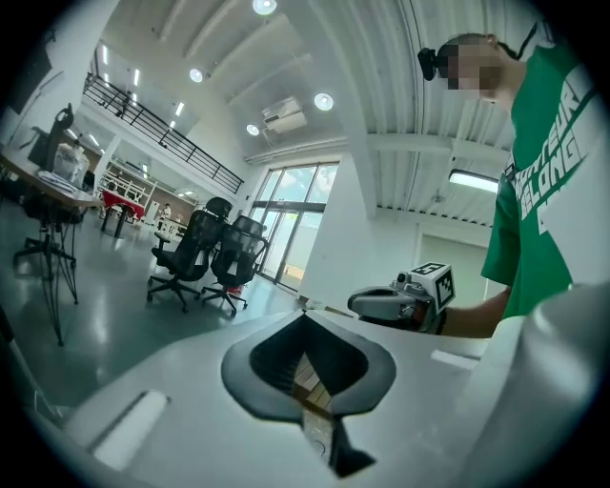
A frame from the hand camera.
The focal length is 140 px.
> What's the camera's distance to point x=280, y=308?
roughly 2.41 m
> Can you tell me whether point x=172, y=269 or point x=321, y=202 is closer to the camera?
point x=172, y=269
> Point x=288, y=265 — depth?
roughly 4.19 m
